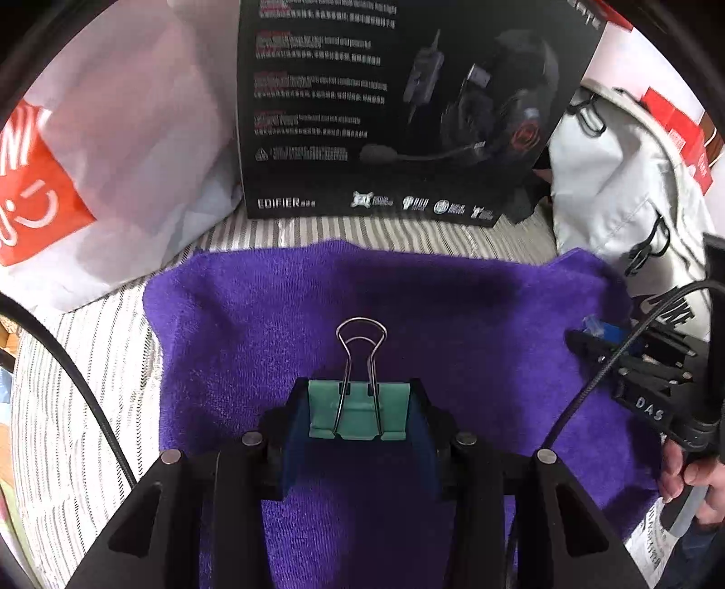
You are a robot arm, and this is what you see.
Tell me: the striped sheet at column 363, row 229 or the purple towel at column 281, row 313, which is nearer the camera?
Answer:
Comparing how far the striped sheet at column 363, row 229 and the purple towel at column 281, row 313 are from the camera, the nearer is the purple towel.
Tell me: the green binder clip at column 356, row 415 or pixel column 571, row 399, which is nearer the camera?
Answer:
Comparing how far the green binder clip at column 356, row 415 and pixel column 571, row 399 are from the camera, the nearer is the green binder clip at column 356, row 415.
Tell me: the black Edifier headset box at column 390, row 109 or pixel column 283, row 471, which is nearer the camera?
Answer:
Comparing how far the black Edifier headset box at column 390, row 109 and pixel column 283, row 471 are from the camera, the nearer is pixel column 283, row 471.
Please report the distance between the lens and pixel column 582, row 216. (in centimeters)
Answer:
In camera coordinates, pixel column 582, row 216 has a depth of 18.3 cm.
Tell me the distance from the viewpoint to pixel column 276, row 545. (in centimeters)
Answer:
Measured from the camera, pixel column 276, row 545 is 8.7 cm away.
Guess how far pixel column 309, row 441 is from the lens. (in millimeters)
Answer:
The estimated depth of pixel column 309, row 441 from the camera is 114 mm.
